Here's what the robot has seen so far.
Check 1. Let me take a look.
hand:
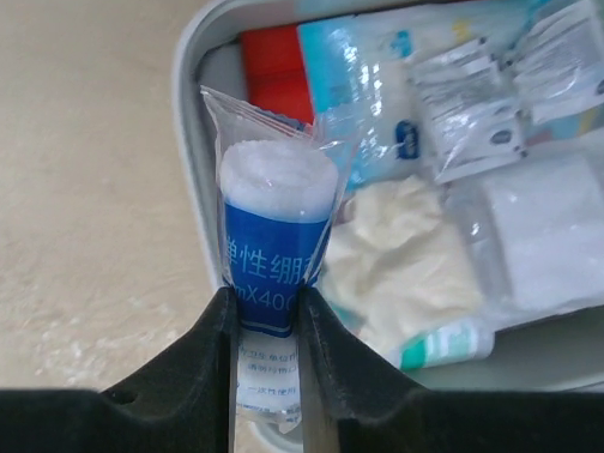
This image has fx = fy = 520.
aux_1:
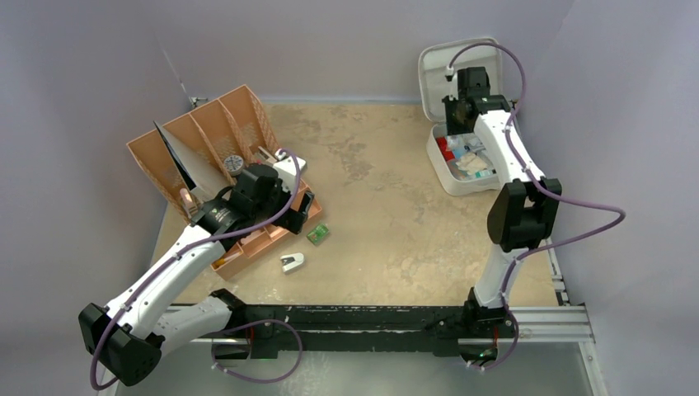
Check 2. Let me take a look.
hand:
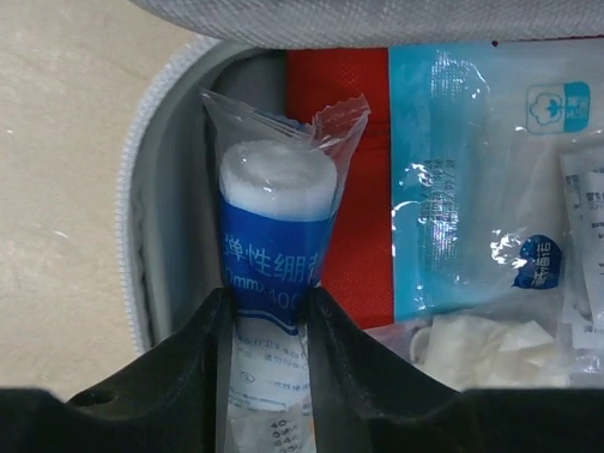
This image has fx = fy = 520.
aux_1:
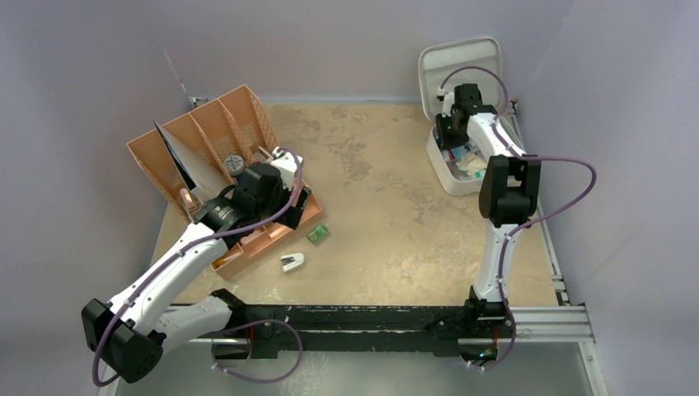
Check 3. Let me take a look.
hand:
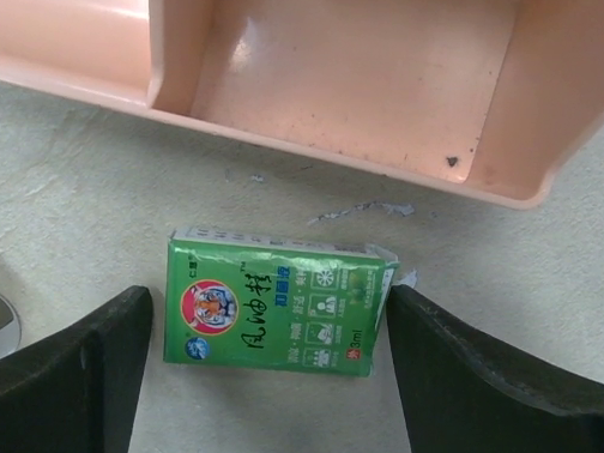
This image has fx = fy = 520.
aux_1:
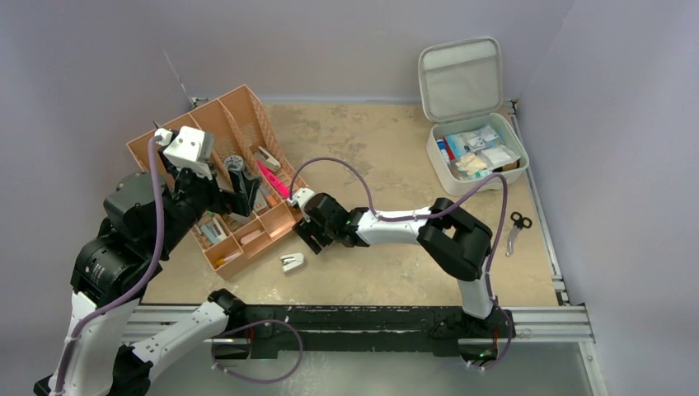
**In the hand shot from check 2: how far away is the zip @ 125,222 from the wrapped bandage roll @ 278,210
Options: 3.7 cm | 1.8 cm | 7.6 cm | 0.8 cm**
3.7 cm

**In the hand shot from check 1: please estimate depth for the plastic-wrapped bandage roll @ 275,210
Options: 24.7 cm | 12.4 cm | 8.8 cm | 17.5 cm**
12.4 cm

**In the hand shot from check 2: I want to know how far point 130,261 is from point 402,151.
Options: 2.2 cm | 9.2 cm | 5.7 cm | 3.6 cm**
9.2 cm

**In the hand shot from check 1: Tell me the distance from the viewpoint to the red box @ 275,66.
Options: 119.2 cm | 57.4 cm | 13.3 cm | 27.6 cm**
27.6 cm

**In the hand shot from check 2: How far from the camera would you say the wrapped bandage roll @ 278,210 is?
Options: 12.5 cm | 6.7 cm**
12.5 cm

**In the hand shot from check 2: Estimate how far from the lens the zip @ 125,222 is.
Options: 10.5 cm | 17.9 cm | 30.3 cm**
10.5 cm

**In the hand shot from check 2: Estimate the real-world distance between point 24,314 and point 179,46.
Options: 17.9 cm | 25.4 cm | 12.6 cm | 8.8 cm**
12.6 cm

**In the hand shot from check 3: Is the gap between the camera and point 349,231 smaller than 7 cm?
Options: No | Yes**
No

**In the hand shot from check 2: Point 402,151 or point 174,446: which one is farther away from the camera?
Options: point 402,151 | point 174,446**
point 402,151

